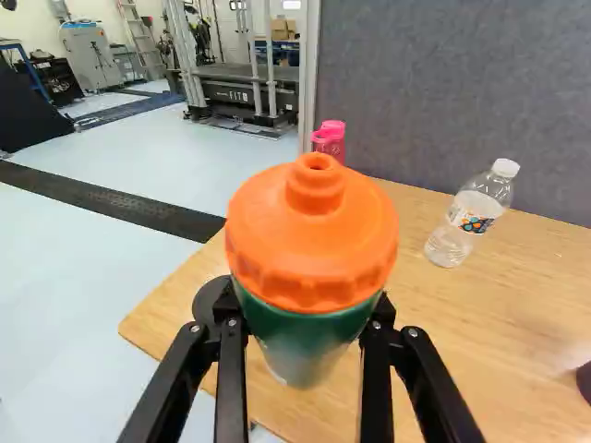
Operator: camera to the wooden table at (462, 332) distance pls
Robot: 0.313 meters
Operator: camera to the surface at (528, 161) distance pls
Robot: 0.493 meters
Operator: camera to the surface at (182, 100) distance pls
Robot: 4.074 meters
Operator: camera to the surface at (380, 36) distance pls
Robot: 0.478 meters
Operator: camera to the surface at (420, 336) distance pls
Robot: 0.117 meters
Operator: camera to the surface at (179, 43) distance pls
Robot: 2.367 meters
